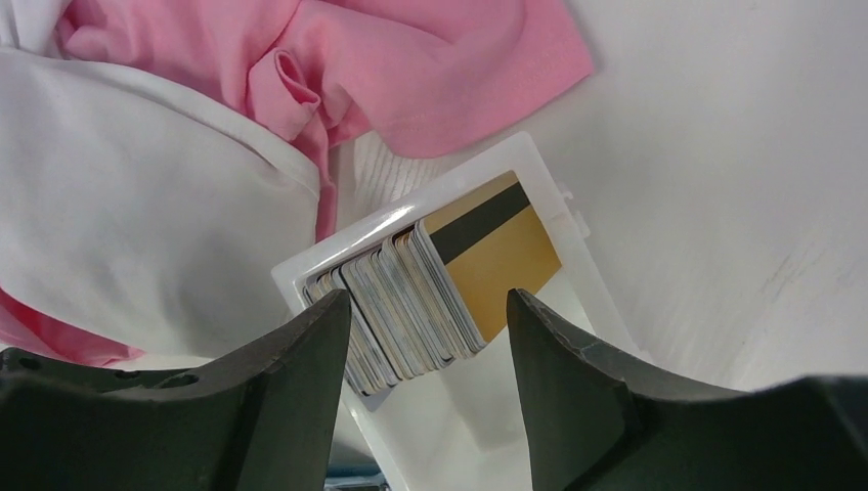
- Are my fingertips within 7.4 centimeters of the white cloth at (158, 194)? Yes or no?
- no
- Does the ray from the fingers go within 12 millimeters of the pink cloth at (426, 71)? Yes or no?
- no
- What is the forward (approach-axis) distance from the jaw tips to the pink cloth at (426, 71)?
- Approximately 0.104 meters.
